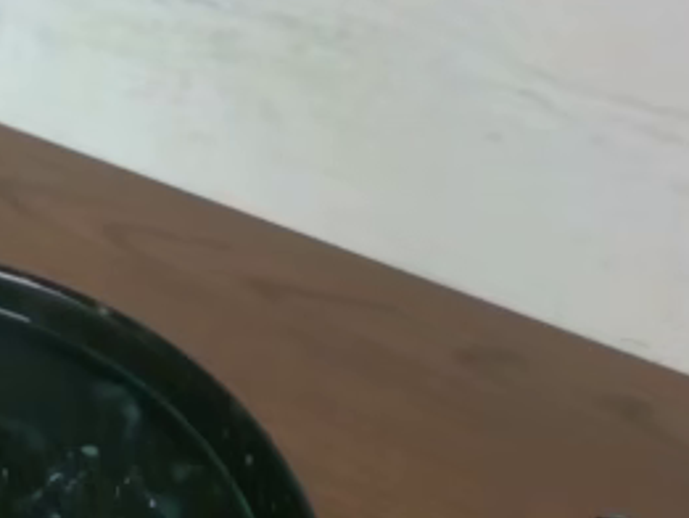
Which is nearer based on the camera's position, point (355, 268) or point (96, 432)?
point (96, 432)

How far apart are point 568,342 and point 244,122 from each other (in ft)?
0.869

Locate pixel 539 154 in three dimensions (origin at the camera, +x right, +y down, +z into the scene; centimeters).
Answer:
(11.9, -6.6, 59.3)

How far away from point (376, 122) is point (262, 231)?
0.108 meters

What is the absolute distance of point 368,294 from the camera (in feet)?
1.914

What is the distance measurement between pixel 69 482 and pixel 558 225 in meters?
0.385

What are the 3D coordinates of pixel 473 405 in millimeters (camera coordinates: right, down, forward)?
(68, 82, 502)

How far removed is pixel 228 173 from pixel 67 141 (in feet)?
0.441

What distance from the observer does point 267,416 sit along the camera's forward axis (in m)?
0.428

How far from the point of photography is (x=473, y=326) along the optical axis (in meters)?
0.591

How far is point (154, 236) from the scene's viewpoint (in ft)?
1.840

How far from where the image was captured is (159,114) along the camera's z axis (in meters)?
0.629

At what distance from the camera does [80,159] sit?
636mm

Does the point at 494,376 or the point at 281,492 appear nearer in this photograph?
the point at 281,492

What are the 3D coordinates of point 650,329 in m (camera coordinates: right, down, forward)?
(0.193, 0.046, 0.618)

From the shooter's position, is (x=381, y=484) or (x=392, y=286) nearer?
(x=381, y=484)

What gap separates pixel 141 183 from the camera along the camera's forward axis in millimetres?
630

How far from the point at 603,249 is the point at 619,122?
0.270 ft

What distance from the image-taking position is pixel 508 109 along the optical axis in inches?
23.08

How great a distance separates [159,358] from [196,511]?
89 millimetres

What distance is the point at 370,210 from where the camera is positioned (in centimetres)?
62.4
